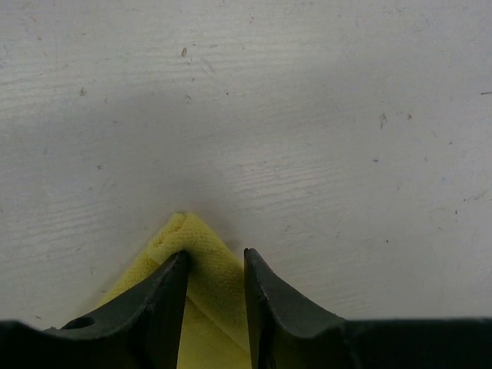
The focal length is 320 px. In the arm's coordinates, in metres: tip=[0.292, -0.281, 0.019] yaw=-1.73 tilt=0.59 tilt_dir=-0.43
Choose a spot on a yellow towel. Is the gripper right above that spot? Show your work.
Yellow towel: pixel (214, 354)
Where the gripper would land: (215, 252)
Gap right in the picture ≈ 0.000 m
Gap up in the picture ≈ -0.063 m
Picture right, in the arm's axes = (cos(yaw), sin(yaw)) = (cos(-1.73), sin(-1.73)) = (-0.159, -0.987)
Picture up, in the arm's axes = (-sin(yaw), cos(yaw)) = (0.987, -0.159)
Move = gap right × picture right + gap up × picture up = 0.000 × (-0.159, -0.987) + (-0.063) × (0.987, -0.159) = (-0.062, 0.010) m
New position = tip + move = (0.292, -0.281) + (-0.062, 0.010) = (0.230, -0.271) m
Distance to move = √((-0.062)² + 0.010²) = 0.063 m
Lined up (within 0.02 m)? 0.063 ≥ 0.02, so no
